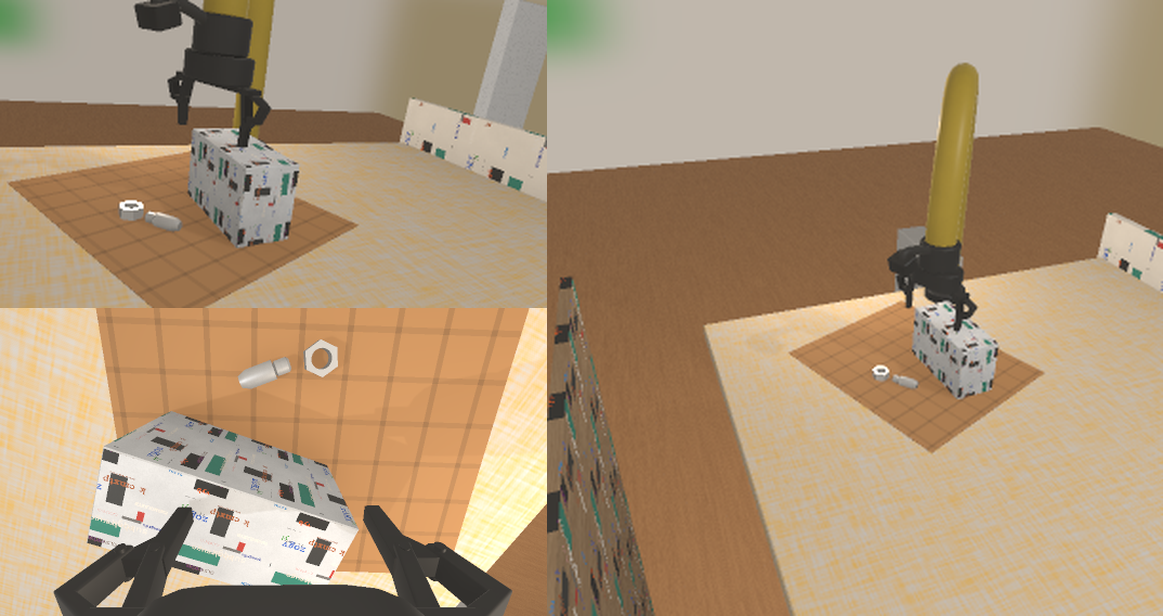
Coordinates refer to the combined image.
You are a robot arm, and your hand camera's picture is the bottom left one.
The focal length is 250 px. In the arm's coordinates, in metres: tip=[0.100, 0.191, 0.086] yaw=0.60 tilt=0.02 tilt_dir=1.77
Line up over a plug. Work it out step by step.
Plug: at (263, 373)
Spot straight below the gripper: (277, 507)
Offset right in the picture ≈ -0.009 m
Offset up in the picture ≈ 0.073 m
Picture right, in the arm's axes = (cos(yaw), sin(yaw)) = (cos(0.60), sin(0.60)) = (0.825, 0.565)
Picture up, in the arm's axes = (-sin(yaw), cos(yaw)) = (-0.565, 0.825)
Move = offset right × picture right + offset up × picture up = -0.009 × (0.825, 0.565) + 0.073 × (-0.565, 0.825) = (-0.049, 0.055) m
New position = tip + move = (0.100, 0.191) + (-0.049, 0.055) = (0.051, 0.246) m
Distance to move = √((-0.049)² + 0.055²) = 0.074 m
Lined up to begin with (within 0.02 m)? 0.074 ≥ 0.02, so no
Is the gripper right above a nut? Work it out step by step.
Nut: at (330, 358)
Spot straight below the gripper: (277, 507)
Offset right in the picture ≈ 0.046 m
Offset up in the picture ≈ 0.083 m
Picture right, in the arm's axes = (cos(yaw), sin(yaw)) = (cos(0.60), sin(0.60)) = (0.825, 0.565)
Picture up, in the arm's axes = (-sin(yaw), cos(yaw)) = (-0.565, 0.825)
Move = offset right × picture right + offset up × picture up = 0.046 × (0.825, 0.565) + 0.083 × (-0.565, 0.825) = (-0.009, 0.094) m
New position = tip + move = (0.100, 0.191) + (-0.009, 0.094) = (0.091, 0.285) m
Distance to move = √((-0.009)² + 0.094²) = 0.094 m
Lined up (within 0.02 m)? 0.094 ≥ 0.02, so no
